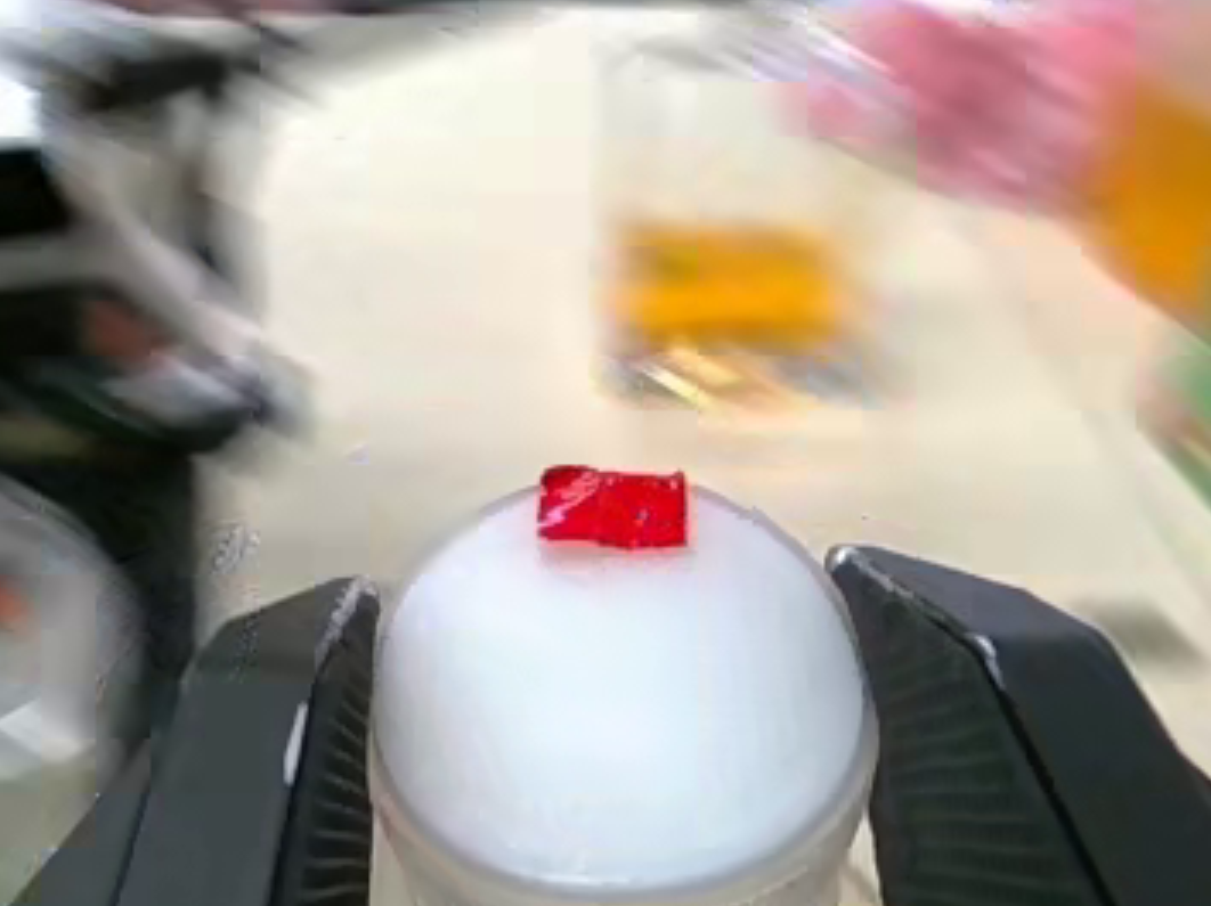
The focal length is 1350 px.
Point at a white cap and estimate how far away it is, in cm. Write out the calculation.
Location: (620, 740)
Edge pixels: (374, 764), (870, 764)
Span in pixels = 870 − 374 = 496 px
Physical span ≈ 3.4 cm
Depth = focal length × physical span / span in pixels = 1350 × 3.4 / 496 = 9.3 cm
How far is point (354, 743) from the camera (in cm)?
8.9
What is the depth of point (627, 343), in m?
0.49
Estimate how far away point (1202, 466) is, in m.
0.46
